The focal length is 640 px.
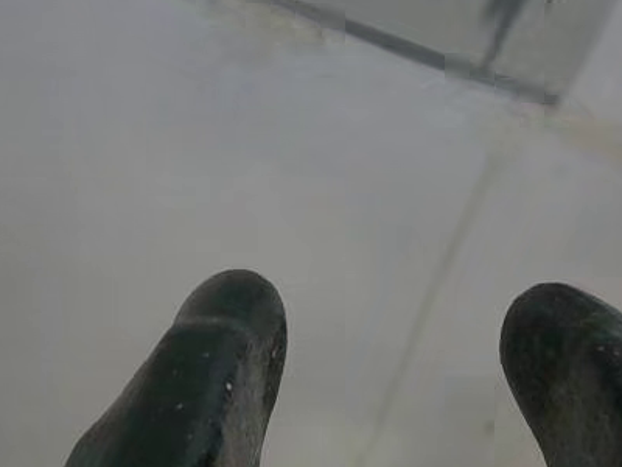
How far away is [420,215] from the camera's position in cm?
58.9

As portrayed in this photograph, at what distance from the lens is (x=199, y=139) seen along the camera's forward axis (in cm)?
54.4

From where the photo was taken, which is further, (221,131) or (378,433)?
(378,433)

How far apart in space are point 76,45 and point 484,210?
377 millimetres

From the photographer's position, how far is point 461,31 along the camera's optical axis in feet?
1.631

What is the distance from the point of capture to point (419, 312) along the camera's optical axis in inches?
25.60

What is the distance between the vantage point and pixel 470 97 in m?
0.528

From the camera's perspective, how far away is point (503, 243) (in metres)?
0.609

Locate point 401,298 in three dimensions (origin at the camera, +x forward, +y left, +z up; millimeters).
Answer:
(639, -93, -67)

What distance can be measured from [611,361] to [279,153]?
1.613 feet

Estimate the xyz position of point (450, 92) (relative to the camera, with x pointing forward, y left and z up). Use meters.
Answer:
(0.525, -0.117, 0.117)

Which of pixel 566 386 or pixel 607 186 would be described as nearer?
pixel 566 386

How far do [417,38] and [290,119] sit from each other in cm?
12.3

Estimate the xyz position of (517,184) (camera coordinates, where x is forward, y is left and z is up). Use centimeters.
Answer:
(57.5, -19.1, 4.5)

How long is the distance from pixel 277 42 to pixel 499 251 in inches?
11.55

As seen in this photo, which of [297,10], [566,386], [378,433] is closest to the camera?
[566,386]

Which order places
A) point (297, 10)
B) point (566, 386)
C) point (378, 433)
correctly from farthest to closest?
point (378, 433)
point (297, 10)
point (566, 386)

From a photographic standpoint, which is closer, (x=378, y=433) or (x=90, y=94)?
(x=90, y=94)

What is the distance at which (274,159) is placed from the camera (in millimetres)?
555

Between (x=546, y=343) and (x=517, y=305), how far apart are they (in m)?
0.013

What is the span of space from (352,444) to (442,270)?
26.8 cm

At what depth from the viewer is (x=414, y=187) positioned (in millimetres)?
572

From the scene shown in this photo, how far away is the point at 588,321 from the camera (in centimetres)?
8.1
